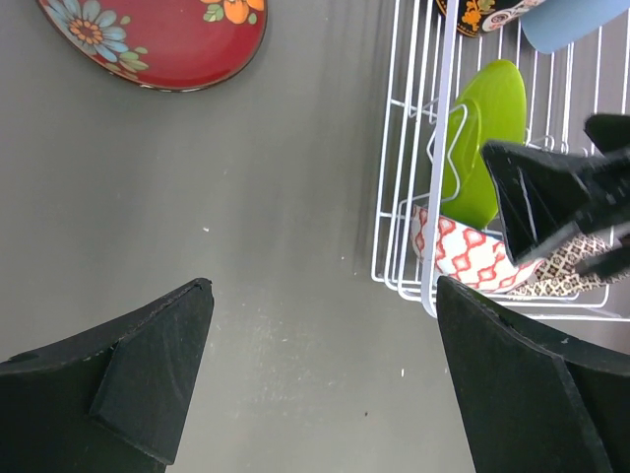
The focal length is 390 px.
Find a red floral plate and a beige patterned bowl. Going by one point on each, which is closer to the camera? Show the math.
Red floral plate: at (158, 40), depth ≈ 27.9 cm
Beige patterned bowl: at (570, 271), depth ≈ 37.2 cm
Compare the depths: 27.9 < 37.2
Closer: red floral plate
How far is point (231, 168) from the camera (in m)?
0.320
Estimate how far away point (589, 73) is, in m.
0.534
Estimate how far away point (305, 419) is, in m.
0.355
